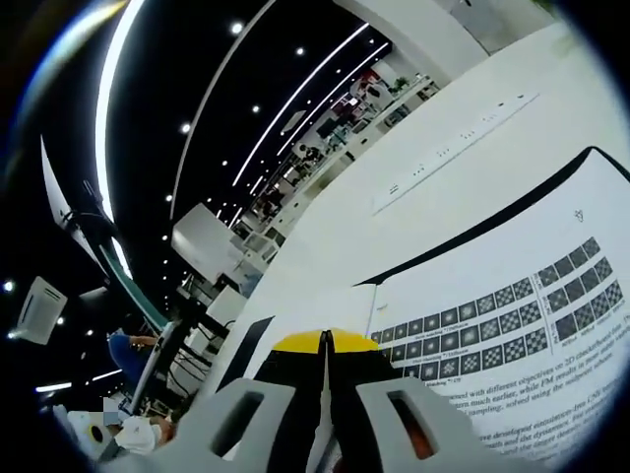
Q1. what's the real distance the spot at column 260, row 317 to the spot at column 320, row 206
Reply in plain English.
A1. That's roughly 0.438 meters.

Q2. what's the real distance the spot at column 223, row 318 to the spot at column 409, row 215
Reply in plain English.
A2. That's roughly 1.950 meters.

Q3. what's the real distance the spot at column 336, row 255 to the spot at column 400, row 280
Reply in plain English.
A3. That's roughly 0.149 meters.

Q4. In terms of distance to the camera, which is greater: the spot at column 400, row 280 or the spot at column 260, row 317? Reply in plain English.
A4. I'd go with the spot at column 260, row 317.

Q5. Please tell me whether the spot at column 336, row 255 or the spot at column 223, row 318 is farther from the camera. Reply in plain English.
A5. The spot at column 223, row 318 sits farther back.

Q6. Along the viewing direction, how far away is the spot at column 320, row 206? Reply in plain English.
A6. About 0.691 meters from the camera.

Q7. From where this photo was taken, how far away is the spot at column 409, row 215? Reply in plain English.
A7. It's about 0.198 meters away.

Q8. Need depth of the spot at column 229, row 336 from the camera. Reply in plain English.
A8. 0.446 meters, roughly.

